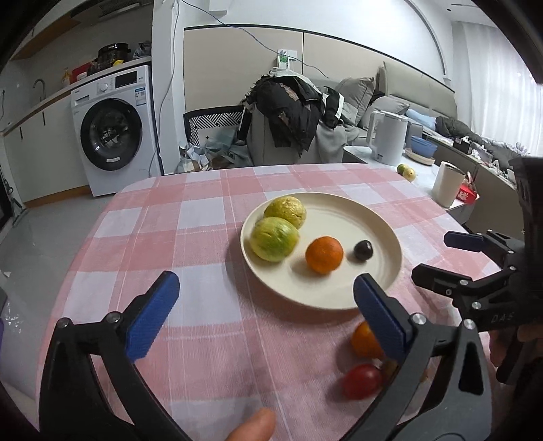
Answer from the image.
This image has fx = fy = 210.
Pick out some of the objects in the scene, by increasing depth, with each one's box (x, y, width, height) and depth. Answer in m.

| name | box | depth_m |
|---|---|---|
| orange tangerine | [305, 236, 39, 39] | 0.203 |
| green yellow citrus fruit | [249, 217, 50, 45] | 0.206 |
| dark purple grape | [354, 240, 19, 22] | 0.224 |
| green yellow citrus fruit | [264, 196, 42, 33] | 0.246 |
| beige round plate | [240, 192, 162, 118] | 0.293 |
| green yellow citrus fruit | [402, 167, 14, 15] | 0.634 |
| white electric kettle | [367, 111, 42, 55] | 0.748 |
| blue plastic bowl | [411, 136, 26, 22] | 0.849 |
| beige round plate | [404, 148, 31, 18] | 0.852 |
| black jacket | [246, 76, 75, 79] | 0.973 |
| white washing machine | [71, 65, 92, 131] | 0.980 |
| gray pillow | [335, 78, 39, 46] | 1.264 |
| gray pillow | [358, 96, 51, 33] | 1.300 |

